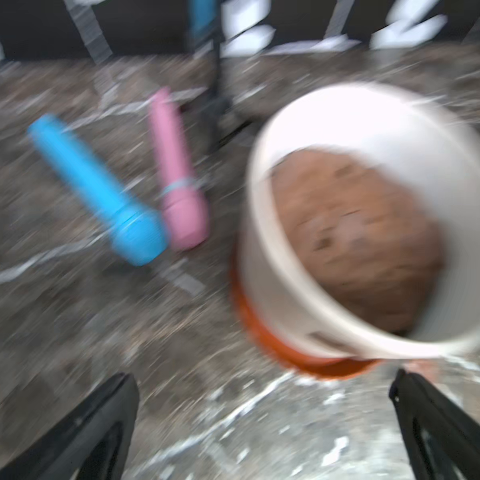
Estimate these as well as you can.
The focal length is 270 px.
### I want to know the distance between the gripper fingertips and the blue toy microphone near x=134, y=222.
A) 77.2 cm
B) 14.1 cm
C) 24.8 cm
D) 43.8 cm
C

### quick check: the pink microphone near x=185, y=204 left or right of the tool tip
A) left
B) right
A

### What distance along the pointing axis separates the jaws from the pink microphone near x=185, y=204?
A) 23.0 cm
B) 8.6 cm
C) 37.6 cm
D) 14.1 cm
A

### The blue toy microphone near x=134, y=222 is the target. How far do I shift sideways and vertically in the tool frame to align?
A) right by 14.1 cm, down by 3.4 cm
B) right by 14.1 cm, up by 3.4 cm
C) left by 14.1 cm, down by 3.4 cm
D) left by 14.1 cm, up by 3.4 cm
C

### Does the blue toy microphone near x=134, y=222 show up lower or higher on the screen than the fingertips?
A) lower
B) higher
B

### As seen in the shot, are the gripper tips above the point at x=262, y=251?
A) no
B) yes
A

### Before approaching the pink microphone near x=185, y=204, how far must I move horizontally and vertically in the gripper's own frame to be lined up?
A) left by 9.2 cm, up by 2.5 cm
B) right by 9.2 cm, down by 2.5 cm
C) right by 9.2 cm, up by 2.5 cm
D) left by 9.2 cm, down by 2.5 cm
D

